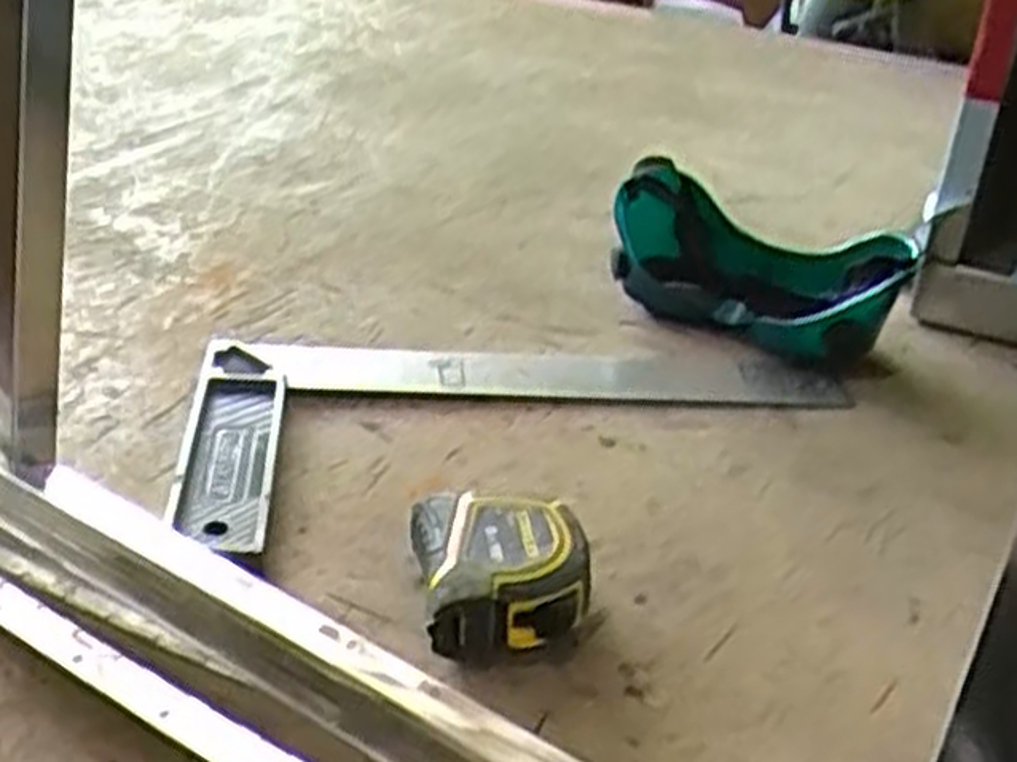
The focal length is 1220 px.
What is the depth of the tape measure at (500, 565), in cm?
51.0
